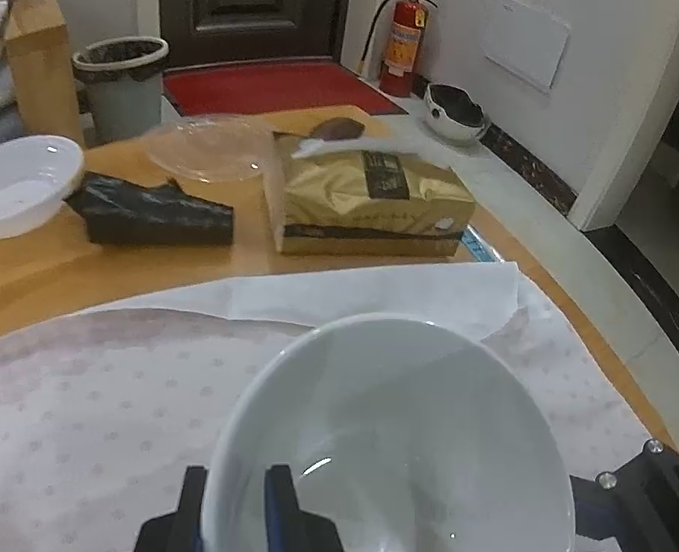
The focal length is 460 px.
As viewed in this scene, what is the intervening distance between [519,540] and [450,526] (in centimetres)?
3.0

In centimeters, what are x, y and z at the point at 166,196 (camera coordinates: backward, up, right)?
(-33.4, 6.5, -13.0)

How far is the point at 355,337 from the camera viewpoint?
13.5 cm

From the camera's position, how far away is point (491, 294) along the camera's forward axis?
1.180ft

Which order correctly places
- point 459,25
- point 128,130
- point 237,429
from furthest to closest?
point 459,25, point 128,130, point 237,429

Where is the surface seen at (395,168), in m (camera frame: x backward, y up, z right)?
(-0.351, 0.084, 0.046)

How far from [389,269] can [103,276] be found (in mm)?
218

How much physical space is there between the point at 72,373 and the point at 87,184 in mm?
151

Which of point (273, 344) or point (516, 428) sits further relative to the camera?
point (273, 344)

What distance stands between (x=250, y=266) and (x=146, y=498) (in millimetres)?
191

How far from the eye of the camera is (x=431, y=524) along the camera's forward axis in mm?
154

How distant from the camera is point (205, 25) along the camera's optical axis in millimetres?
1668

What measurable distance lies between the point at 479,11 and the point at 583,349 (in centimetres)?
164.5

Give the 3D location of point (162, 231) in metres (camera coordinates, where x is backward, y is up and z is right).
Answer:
(-0.330, 0.037, -0.132)

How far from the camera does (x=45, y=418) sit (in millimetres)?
223

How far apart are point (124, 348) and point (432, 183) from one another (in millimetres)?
262

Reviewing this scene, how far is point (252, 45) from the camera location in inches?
72.46

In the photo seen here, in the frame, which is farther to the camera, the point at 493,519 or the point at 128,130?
the point at 128,130

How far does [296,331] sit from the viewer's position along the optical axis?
0.303 m

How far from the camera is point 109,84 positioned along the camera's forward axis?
1063mm

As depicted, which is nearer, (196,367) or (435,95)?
(196,367)

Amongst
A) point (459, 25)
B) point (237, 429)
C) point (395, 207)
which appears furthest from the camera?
point (459, 25)

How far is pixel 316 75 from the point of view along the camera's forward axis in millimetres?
1930
